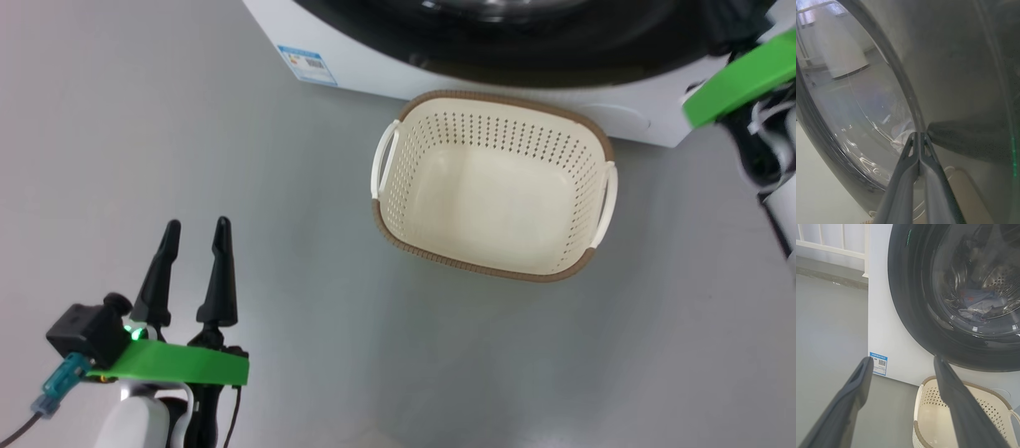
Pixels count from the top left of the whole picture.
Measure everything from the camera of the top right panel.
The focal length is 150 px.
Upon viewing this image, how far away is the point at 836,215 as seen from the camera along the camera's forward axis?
1.808ft

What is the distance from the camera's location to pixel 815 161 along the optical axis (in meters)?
0.868

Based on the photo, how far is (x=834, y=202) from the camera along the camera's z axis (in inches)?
23.89

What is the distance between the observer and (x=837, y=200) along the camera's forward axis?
61.5 centimetres

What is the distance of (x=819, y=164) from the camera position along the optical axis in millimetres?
826
